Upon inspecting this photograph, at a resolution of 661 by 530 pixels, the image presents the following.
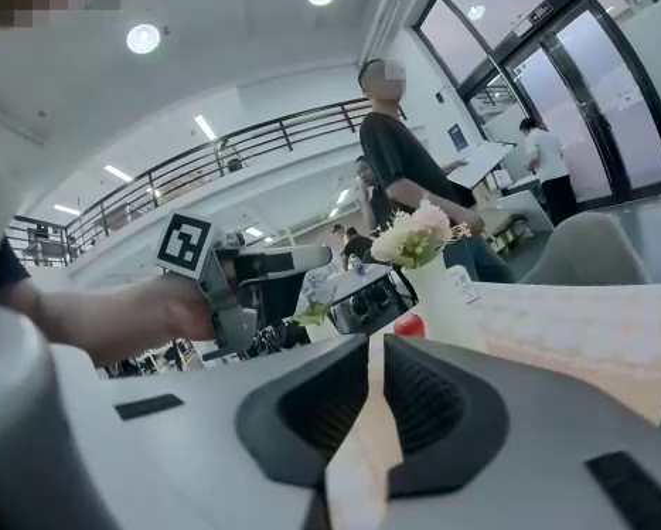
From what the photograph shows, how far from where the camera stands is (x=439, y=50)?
94.11 inches

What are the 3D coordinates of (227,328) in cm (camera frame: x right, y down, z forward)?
(-11.4, 7.0, 23.2)

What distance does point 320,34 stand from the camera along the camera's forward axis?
3300mm

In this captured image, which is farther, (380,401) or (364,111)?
(364,111)

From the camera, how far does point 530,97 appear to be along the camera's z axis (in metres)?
1.55

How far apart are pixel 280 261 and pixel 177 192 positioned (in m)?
4.57

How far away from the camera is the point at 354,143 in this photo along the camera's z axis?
3456mm

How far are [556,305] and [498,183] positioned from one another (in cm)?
308.3

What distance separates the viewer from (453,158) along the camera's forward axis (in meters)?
3.22

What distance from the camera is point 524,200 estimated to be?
198.8 cm

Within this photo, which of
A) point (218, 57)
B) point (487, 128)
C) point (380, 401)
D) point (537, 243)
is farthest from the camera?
point (218, 57)

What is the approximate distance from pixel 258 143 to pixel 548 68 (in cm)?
478.7

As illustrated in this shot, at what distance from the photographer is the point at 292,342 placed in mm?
2365

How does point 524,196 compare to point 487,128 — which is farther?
point 487,128

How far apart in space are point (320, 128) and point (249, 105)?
5.150ft

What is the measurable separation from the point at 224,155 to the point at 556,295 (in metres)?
4.55

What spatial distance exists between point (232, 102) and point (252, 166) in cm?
178.9

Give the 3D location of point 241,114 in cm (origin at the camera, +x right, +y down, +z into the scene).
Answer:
(-189.8, -285.3, 352.8)

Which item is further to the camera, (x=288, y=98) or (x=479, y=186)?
(x=288, y=98)

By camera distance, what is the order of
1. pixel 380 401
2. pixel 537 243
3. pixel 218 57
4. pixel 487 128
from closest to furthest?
pixel 380 401 < pixel 537 243 < pixel 487 128 < pixel 218 57

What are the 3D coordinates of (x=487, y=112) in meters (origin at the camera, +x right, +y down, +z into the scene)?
(2.542, -2.484, 2.340)

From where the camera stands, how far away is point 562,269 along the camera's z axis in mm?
527

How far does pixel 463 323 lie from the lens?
310mm
